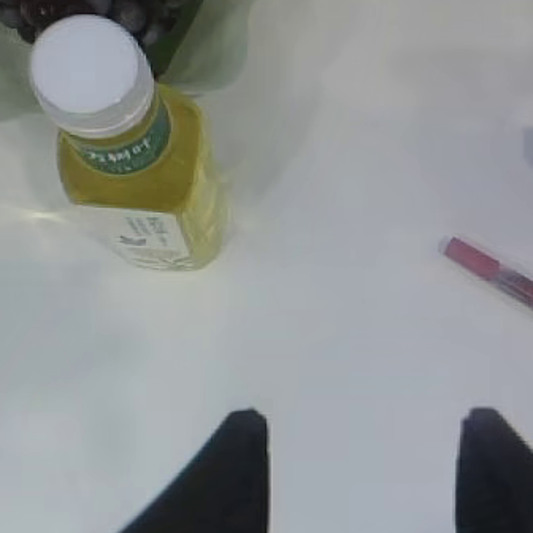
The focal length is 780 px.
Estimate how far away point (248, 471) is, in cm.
9.9
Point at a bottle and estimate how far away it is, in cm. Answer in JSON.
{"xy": [135, 165], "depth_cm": 32.2}
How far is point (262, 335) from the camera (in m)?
0.464
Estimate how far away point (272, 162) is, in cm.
48.9
